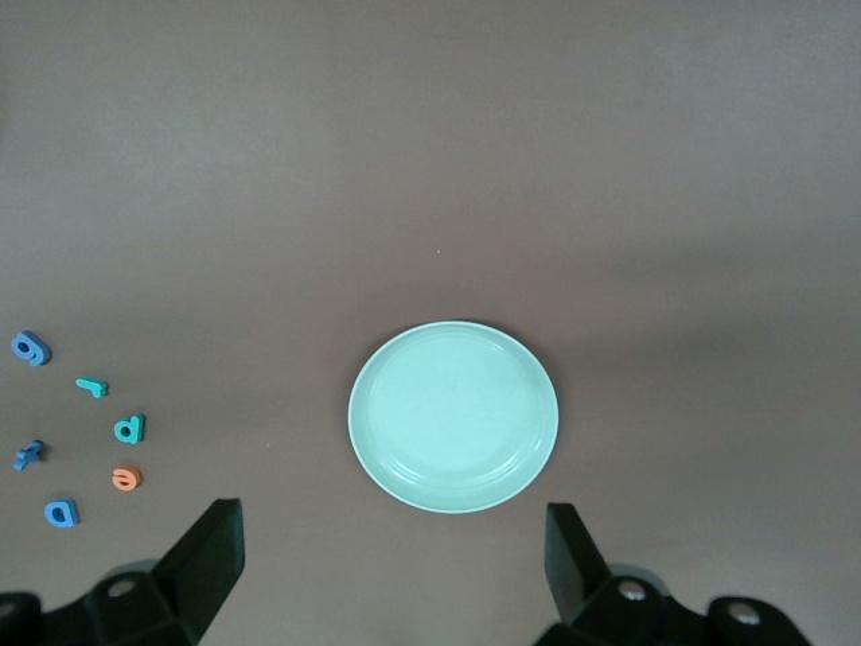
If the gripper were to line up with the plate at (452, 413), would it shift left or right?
Right, judging by the image.
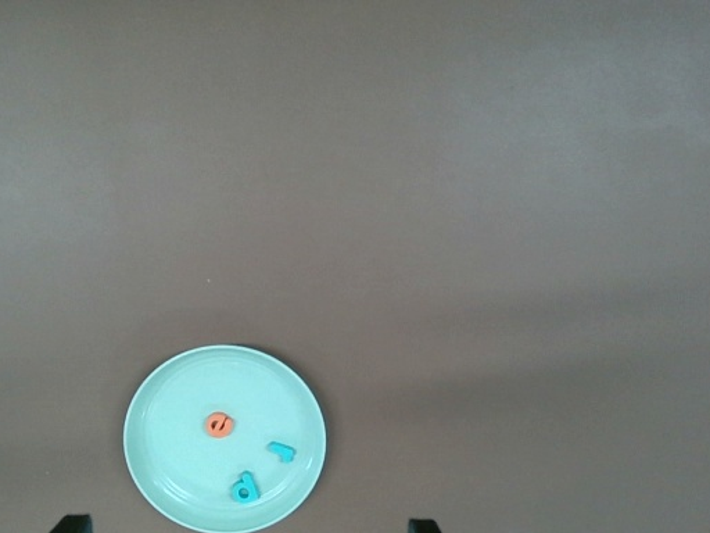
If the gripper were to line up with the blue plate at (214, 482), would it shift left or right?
Left, judging by the image.
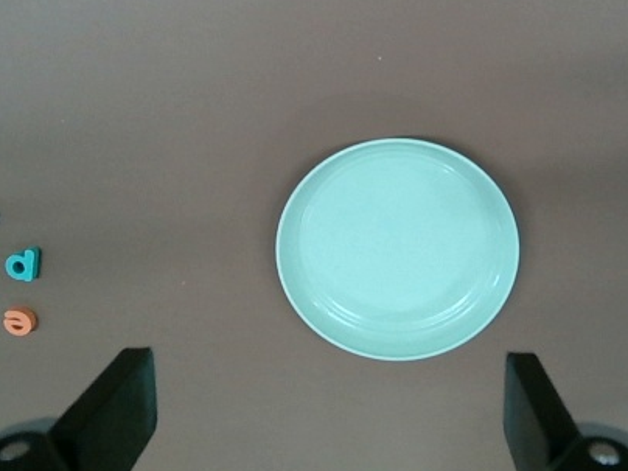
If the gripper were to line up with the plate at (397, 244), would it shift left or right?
Right, judging by the image.
